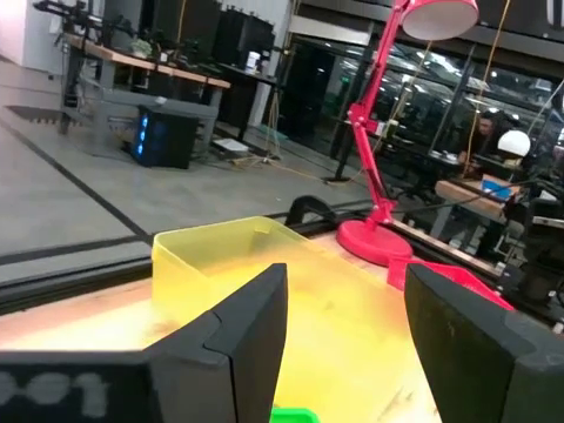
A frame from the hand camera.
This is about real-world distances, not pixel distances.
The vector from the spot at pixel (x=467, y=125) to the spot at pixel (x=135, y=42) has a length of 2.65 m.
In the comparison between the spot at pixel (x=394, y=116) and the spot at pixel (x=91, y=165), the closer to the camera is the spot at pixel (x=91, y=165).
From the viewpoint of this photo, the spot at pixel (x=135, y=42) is 2.78 m away.
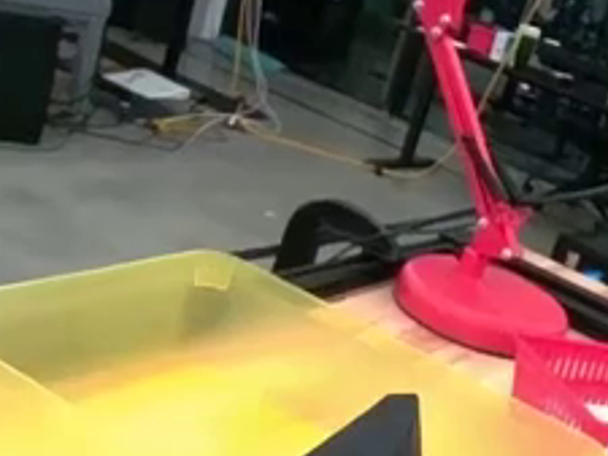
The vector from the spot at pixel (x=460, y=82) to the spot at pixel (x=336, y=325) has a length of 0.31 m.
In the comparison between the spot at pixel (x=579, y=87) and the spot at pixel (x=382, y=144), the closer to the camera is the spot at pixel (x=579, y=87).
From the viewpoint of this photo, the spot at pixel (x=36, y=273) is 2.36 m away.
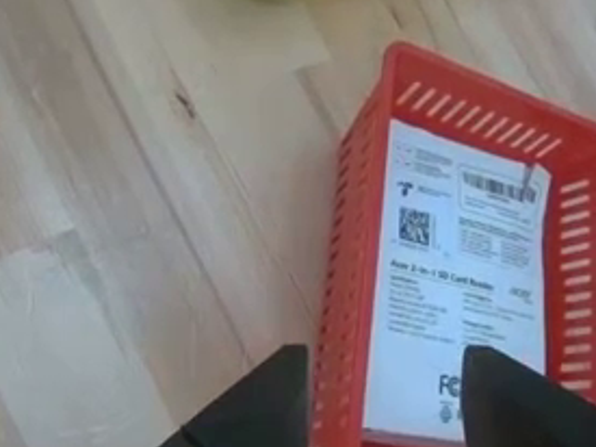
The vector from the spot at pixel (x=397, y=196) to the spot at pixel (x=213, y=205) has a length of 0.07 m.
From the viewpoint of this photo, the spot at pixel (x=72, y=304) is 0.23 m away.
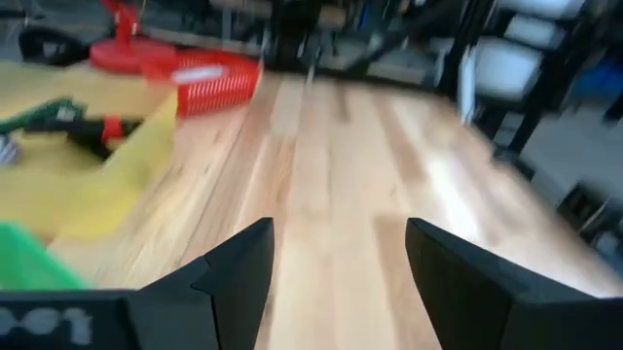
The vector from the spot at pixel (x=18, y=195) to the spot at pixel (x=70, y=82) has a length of 0.19 m.
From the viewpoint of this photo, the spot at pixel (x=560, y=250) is 0.33 m away.
